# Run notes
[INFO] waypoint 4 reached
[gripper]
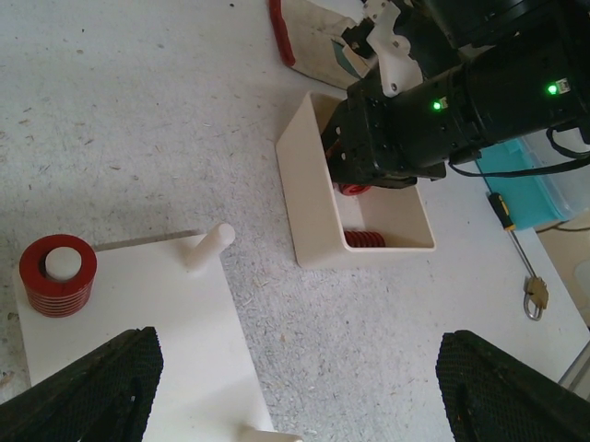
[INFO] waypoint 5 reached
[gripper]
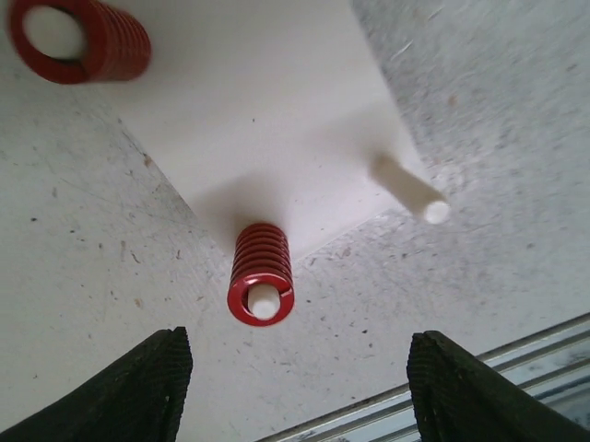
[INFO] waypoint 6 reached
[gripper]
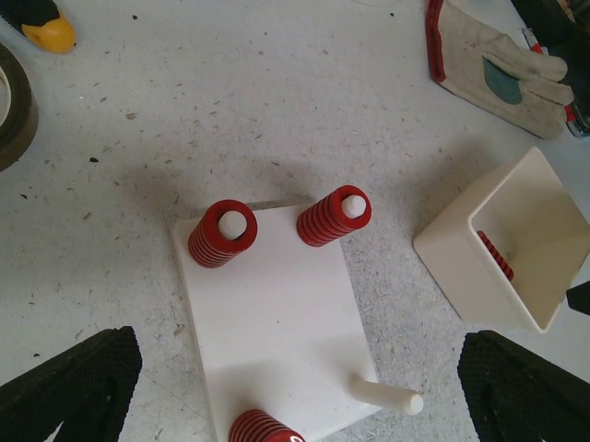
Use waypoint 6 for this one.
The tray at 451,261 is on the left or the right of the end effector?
Right
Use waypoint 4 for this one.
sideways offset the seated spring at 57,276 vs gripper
Left 0.109 metres
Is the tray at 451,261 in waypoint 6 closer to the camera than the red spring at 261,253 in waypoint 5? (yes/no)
No
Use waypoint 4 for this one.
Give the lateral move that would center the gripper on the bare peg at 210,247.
Left 0.055 metres
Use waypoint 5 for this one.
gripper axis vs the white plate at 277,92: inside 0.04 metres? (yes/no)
No
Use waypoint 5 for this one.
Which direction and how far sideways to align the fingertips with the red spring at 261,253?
Left 0.020 metres
